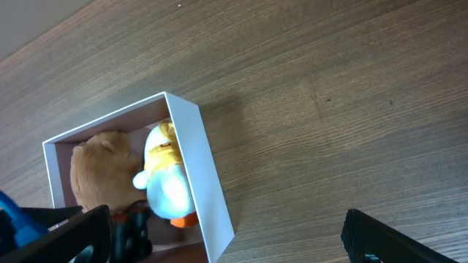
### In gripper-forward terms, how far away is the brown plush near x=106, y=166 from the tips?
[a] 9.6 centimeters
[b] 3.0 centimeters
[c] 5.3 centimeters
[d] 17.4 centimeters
d

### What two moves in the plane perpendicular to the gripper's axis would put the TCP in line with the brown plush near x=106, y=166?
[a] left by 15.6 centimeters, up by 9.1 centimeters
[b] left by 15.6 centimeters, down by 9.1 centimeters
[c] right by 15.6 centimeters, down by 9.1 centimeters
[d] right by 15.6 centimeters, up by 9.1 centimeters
b

